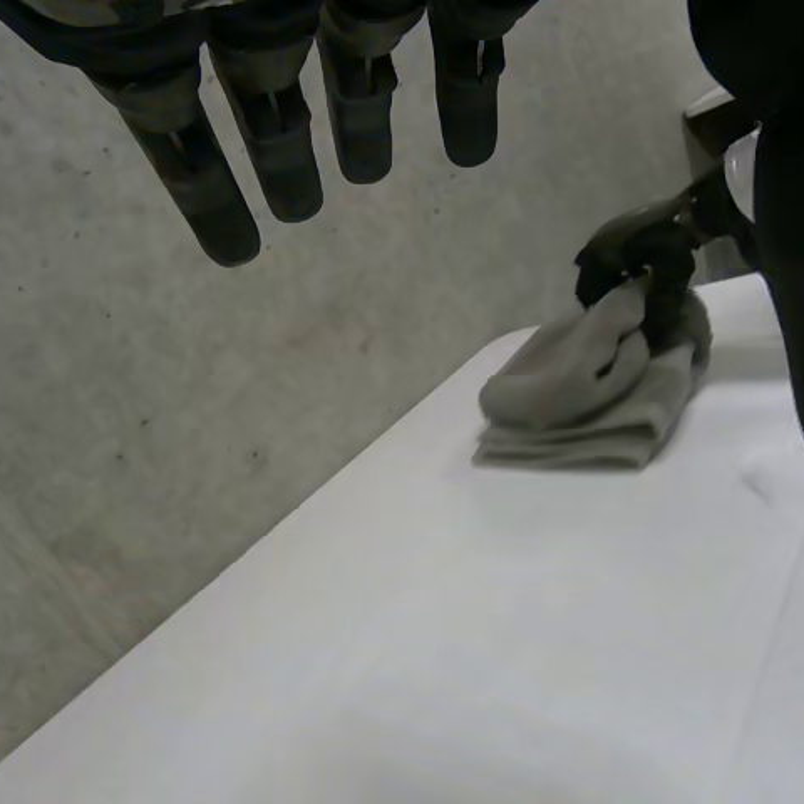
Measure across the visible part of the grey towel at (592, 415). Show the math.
True size ≈ 11.6 cm
Endpoints: (592, 325), (592, 468)
Size in pixels = 468 − 325 = 143 px
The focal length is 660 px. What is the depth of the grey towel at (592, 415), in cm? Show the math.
Depth = focal length × true size ÷ size in pixels = 660 × 11.6 ÷ 143 = 53.5 cm
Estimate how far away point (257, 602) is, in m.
0.564
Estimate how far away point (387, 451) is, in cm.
77.1
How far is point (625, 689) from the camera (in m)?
0.313
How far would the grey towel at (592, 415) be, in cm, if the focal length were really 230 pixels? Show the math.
Depth = focal length × true size ÷ size in pixels = 230 × 11.6 ÷ 143 = 18.7 cm
